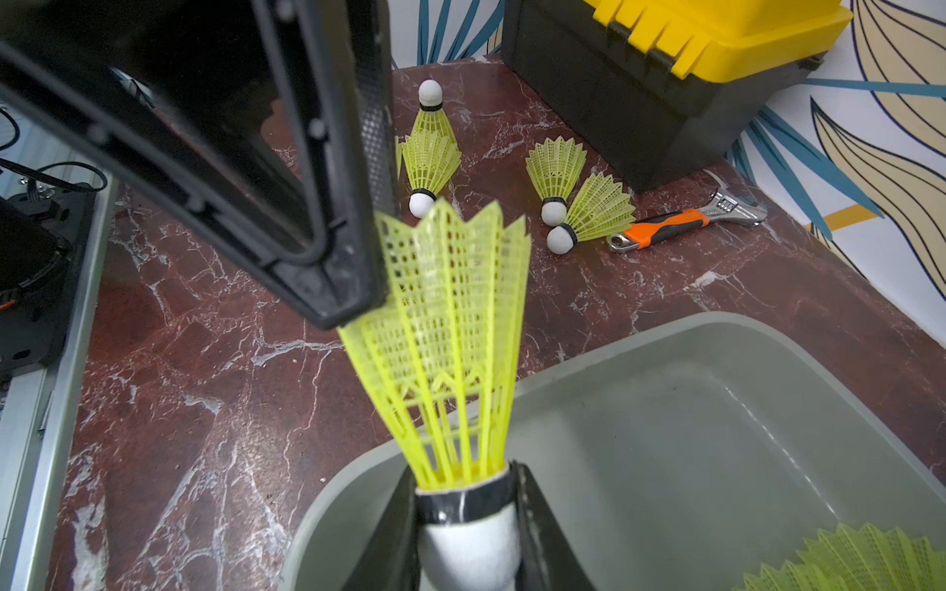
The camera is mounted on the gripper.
What vertical correction in the tool frame aligns the tool tip with the shuttlecock at (449, 328)? up 0.048 metres
How far should you strafe to line up with the shuttlecock at (449, 328)? left 0.004 metres
